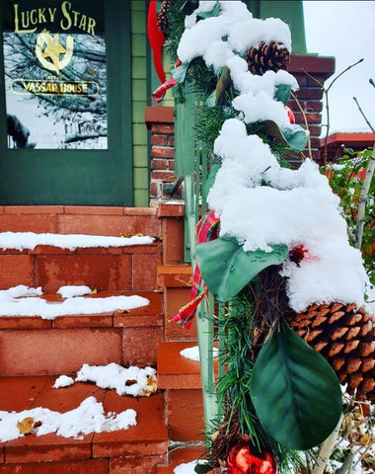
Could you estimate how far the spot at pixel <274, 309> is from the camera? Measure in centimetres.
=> approximately 68.1 cm
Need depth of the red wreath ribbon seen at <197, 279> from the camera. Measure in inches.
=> approximately 36.7 in
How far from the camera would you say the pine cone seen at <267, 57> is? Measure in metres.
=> approximately 0.888 m
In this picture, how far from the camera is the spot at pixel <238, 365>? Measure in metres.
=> approximately 0.746 m
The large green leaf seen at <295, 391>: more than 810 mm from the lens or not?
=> nope
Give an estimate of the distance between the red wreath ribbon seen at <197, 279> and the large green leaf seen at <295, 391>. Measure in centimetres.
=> approximately 34.0 cm
